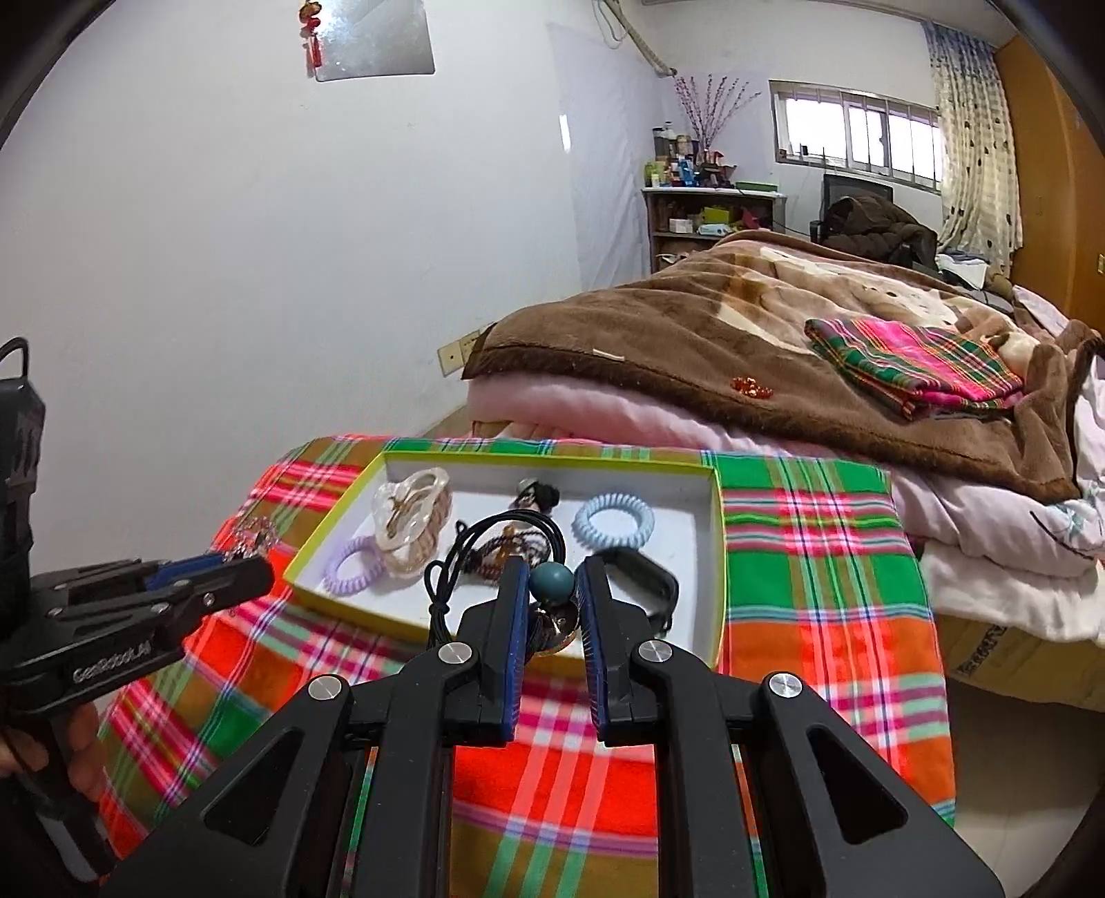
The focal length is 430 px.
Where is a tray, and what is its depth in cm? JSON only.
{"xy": [681, 490], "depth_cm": 29.4}
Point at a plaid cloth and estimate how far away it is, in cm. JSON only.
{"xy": [554, 815], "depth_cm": 14.8}
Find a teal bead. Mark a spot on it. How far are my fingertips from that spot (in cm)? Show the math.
Where the fingertips would meet: pixel (552, 582), depth ≈ 12.9 cm
Teal bead: pixel (550, 581), depth ≈ 11.3 cm
Ahead = object depth - fingertip depth = 11.3 - 12.9 = -1.6 cm
Right of the fingertips ≈ -0.1 cm
Down from the fingertips ≈ -0.5 cm
Straight-line distance = √(ahead² + right² + down²) = √((-1.6)² + (-0.1)² + (-0.5)²) = 1.7 cm
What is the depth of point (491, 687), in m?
0.07
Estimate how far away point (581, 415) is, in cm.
48.6
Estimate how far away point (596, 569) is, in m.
0.11
